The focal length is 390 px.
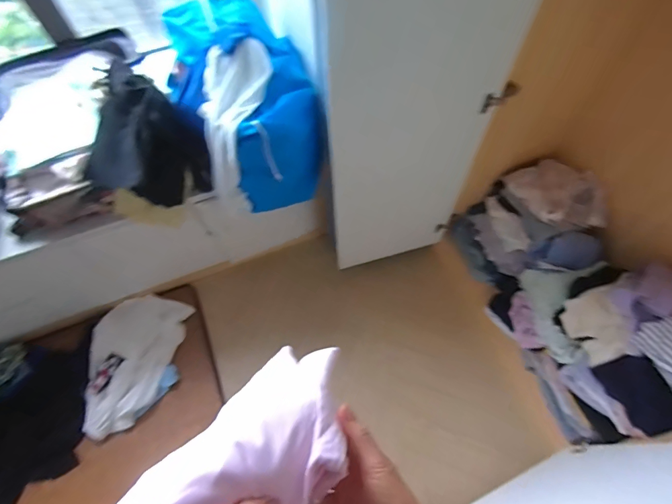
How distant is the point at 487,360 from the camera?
1.385 meters

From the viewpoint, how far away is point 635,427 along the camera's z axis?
1029 mm

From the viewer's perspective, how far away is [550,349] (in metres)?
1.193

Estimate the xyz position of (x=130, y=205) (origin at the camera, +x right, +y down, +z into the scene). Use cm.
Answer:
(-60.4, -13.5, 113.7)

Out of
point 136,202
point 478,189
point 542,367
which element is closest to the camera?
point 136,202

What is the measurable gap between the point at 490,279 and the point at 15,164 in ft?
5.033

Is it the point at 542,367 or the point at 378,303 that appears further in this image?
the point at 378,303

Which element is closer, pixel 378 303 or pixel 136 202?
pixel 136 202

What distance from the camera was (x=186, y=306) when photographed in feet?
5.157

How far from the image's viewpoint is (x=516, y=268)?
4.394 ft

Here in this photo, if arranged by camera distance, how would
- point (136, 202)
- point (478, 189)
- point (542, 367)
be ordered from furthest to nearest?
point (478, 189), point (542, 367), point (136, 202)

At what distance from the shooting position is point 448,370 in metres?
1.419

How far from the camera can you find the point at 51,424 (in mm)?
1370

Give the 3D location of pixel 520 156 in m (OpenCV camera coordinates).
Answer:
(0.632, -0.328, 1.323)

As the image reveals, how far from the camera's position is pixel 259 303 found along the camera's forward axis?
1.532 m

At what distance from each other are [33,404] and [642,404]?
1.923m

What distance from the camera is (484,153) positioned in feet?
4.310

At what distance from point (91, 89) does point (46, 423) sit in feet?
3.803

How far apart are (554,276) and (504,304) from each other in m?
0.232

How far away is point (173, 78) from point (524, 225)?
1.169 m

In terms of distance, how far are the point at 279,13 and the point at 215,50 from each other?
20.01 inches

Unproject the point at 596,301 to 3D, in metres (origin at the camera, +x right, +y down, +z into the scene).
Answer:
(0.738, 0.140, 1.094)

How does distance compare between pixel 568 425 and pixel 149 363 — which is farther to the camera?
pixel 149 363
